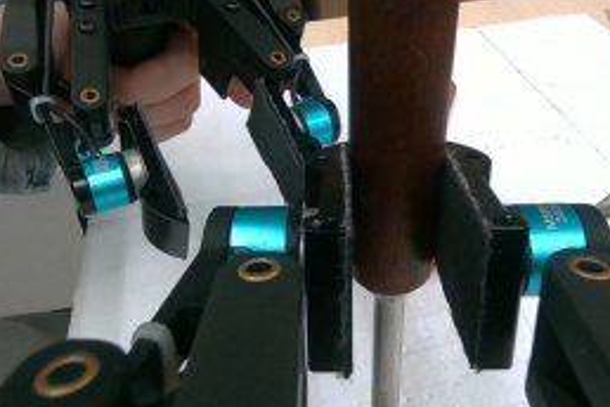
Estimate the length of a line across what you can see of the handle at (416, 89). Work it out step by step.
Actual span ~ 1.7 cm
Edge pixels: (351, 89), (452, 89)
Apparent span = 452 - 351 = 101 px
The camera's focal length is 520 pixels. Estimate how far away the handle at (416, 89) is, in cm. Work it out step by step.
Depth = focal length * actual span / apparent span = 520 * 1.7 / 101 = 8.8 cm
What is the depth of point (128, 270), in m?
0.315
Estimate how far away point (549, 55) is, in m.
0.502
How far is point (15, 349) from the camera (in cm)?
33.8
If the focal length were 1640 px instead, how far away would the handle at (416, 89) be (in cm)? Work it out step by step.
Depth = focal length * actual span / apparent span = 1640 * 1.7 / 101 = 27.6 cm
